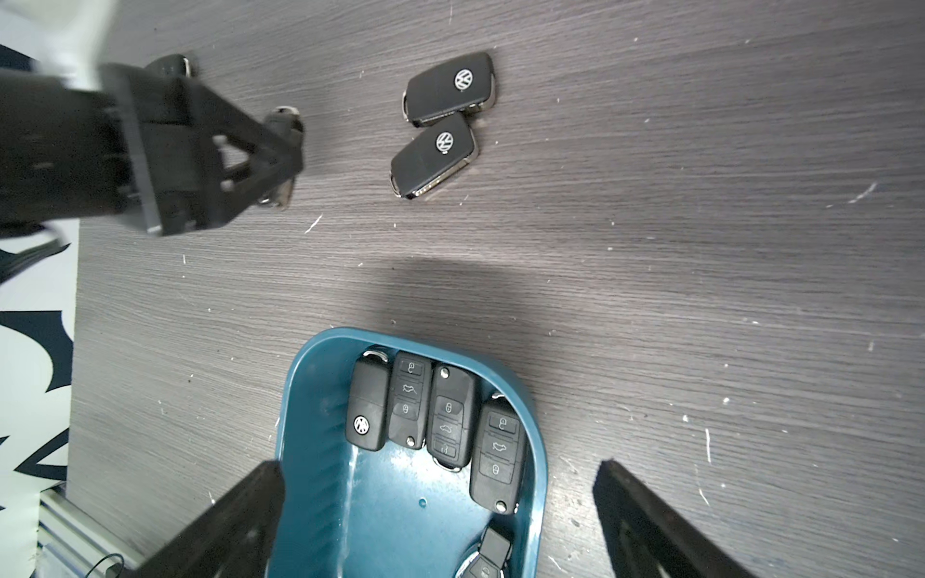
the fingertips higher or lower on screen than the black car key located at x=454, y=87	lower
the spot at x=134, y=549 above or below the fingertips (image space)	below
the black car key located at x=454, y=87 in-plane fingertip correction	right 0.1 centimetres; up 10.5 centimetres
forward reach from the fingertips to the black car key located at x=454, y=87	19.5 centimetres
